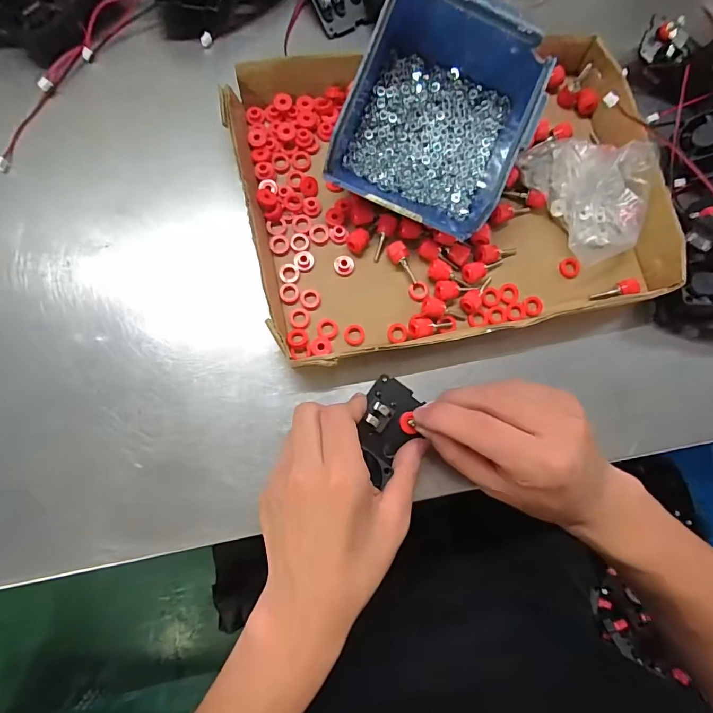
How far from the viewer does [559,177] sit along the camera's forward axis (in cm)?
33.8

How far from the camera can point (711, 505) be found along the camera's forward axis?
83.7 cm

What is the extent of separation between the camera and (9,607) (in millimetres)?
972

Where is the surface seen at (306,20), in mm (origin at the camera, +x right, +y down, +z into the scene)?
(-44, -292, 360)

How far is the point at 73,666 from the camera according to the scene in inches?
39.64

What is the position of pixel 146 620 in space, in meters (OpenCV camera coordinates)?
(-0.543, 0.682, 1.069)

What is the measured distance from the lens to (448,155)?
1.099 ft

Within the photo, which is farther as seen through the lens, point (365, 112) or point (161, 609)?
point (161, 609)

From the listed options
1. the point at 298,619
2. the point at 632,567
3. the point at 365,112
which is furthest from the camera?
the point at 365,112

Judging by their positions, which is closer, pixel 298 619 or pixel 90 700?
pixel 298 619

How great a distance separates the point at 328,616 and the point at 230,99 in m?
0.352

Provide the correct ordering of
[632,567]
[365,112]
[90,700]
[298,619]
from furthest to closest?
1. [90,700]
2. [365,112]
3. [632,567]
4. [298,619]

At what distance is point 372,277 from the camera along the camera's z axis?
332 millimetres

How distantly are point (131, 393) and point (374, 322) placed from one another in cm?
18.9

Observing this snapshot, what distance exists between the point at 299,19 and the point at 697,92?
36.2cm

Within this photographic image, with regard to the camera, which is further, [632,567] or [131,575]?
[131,575]

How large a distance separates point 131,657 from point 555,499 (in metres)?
1.252

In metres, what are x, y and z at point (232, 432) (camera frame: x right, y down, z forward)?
(-0.092, 0.056, 0.306)

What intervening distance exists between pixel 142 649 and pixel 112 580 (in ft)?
0.626

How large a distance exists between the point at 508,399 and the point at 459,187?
0.600 feet

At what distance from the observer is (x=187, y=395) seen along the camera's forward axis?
0.308 meters

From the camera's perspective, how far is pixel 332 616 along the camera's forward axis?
22.6cm

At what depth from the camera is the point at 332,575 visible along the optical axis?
0.224 m
